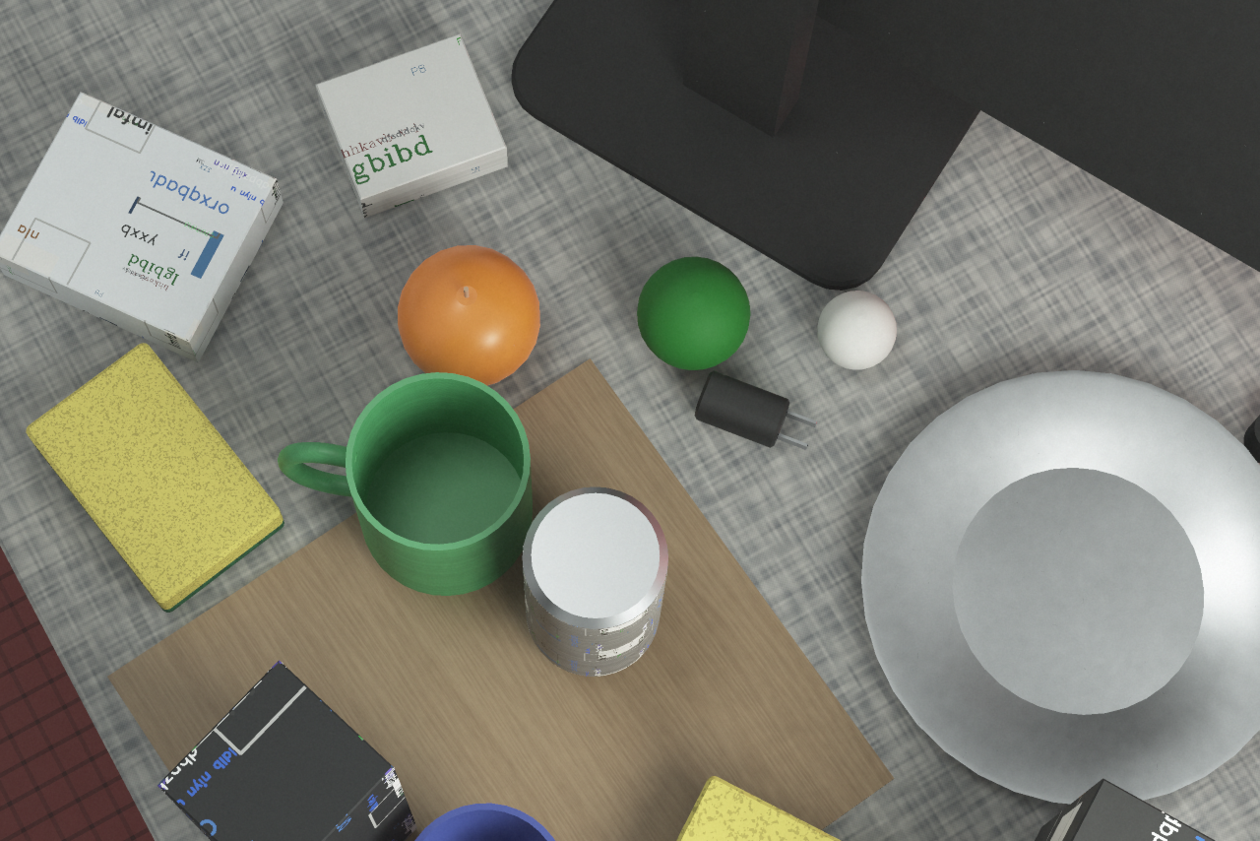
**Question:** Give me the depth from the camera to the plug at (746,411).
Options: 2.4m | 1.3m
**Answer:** 1.3m

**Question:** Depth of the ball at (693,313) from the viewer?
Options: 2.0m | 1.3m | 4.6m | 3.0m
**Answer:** 1.3m

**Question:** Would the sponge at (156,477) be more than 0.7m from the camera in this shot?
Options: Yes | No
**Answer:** Yes

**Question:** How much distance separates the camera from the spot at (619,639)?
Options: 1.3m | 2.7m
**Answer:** 1.3m

